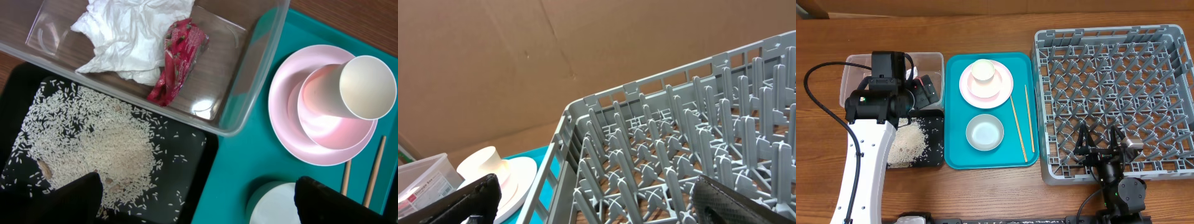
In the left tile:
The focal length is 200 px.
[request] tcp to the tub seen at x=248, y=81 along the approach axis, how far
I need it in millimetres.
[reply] Estimated 158 millimetres.
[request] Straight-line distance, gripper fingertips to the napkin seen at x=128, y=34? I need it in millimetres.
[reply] The napkin seen at x=128, y=34 is 234 millimetres away.
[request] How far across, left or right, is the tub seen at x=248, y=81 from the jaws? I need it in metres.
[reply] Maybe 0.058 metres right.
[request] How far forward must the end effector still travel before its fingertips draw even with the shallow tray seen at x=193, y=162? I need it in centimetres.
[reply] 16.8 centimetres.
